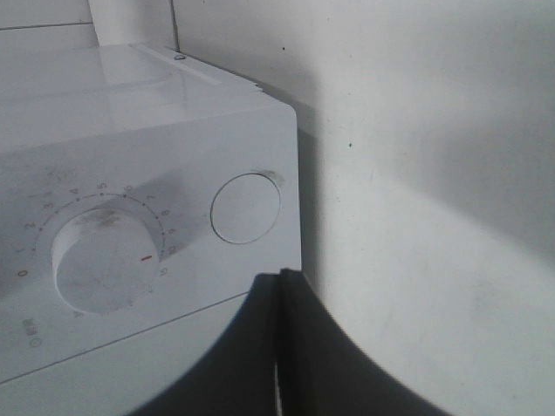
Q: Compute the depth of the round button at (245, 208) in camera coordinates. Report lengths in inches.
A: 8.1 inches
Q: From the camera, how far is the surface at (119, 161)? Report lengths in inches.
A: 6.7 inches
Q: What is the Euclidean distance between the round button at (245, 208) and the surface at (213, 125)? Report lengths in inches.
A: 1.7 inches
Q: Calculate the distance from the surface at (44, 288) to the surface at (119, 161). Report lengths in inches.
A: 2.3 inches
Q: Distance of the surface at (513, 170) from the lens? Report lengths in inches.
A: 5.0 inches
